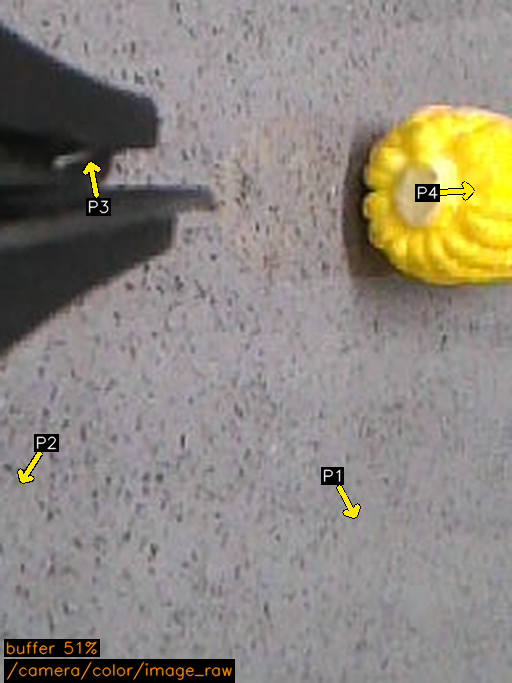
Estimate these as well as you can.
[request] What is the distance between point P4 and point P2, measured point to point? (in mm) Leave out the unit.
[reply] 151
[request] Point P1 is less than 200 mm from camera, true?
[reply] no
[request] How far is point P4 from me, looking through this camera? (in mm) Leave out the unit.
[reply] 349
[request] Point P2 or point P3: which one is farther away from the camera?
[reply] point P2
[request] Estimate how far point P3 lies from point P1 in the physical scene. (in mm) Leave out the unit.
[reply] 289
